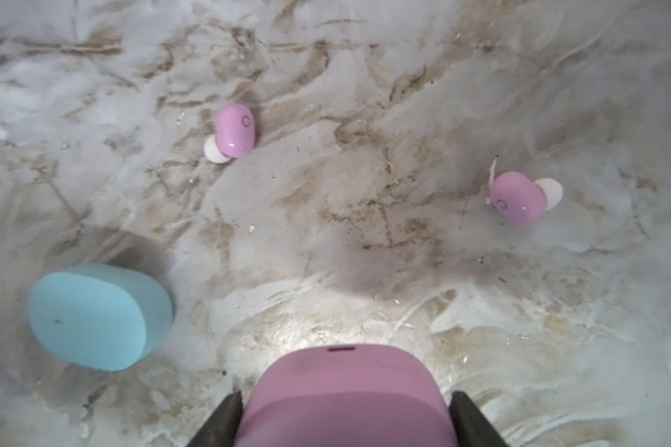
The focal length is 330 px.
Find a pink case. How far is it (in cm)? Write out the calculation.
Position in the image: (344, 446)
Opposite edges: (237, 434), (453, 428)
Size in pixels = √((453 − 237)² + (434 − 428)²) = 216 px
Physical size ≈ 5.5 cm
Depth = focal length × physical size ÷ size in pixels = 330 × 5.5 ÷ 216 = 8.4 cm
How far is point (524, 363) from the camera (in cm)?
14.8
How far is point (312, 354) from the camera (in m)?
0.097
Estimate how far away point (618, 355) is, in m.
0.142
